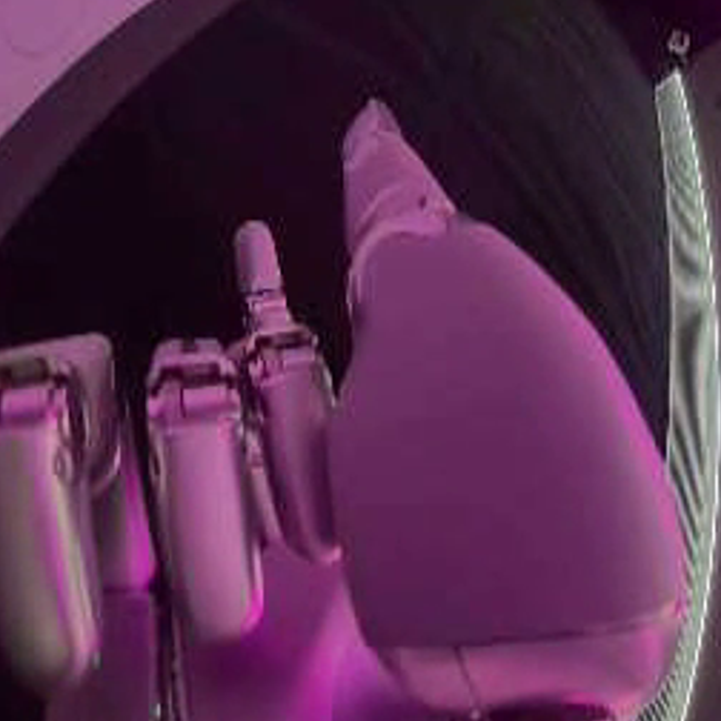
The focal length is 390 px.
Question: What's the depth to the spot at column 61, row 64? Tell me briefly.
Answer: Around 6.2 inches.

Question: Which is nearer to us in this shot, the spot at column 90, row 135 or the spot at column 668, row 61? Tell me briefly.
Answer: Should be the spot at column 90, row 135.

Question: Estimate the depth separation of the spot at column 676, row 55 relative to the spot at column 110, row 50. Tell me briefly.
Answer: 63.7 inches more distance.

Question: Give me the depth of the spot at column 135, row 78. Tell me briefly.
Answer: I'd say 10.0 inches.

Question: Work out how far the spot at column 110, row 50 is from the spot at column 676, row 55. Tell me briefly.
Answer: About 130.0 inches.

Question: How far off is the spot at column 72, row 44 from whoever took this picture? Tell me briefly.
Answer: I'd say 6.2 inches.

